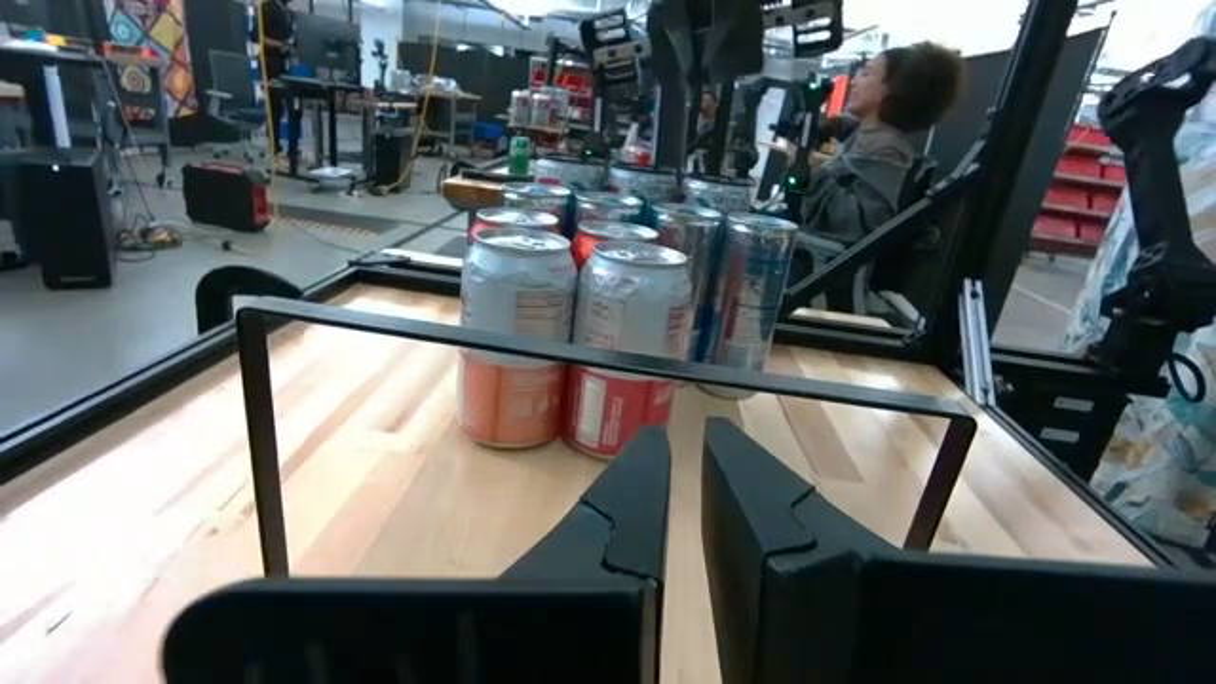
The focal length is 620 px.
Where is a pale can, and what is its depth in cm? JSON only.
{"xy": [757, 236], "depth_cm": 44.5}
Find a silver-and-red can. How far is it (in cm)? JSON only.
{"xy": [597, 230], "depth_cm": 40.1}
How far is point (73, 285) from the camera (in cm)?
292.2
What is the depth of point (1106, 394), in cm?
75.6
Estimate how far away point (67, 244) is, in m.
2.85
